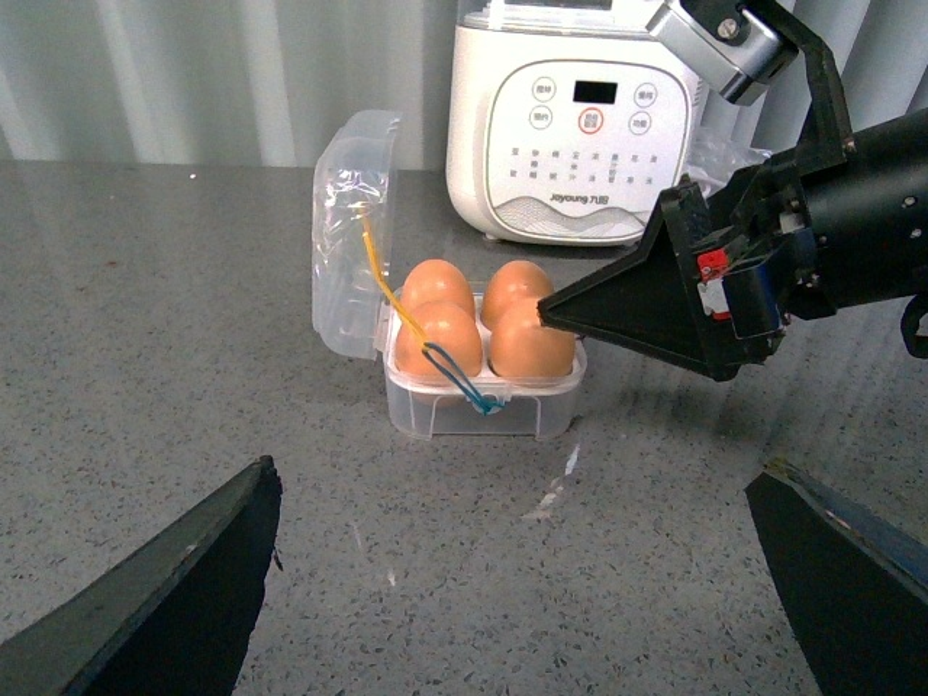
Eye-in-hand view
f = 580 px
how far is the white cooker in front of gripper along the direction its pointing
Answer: About 37.9 centimeters.
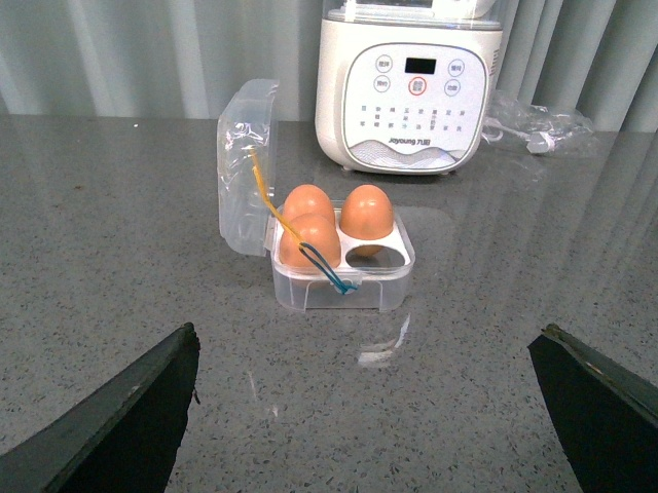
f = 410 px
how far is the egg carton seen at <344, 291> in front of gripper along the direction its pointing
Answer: About 14.4 centimeters.
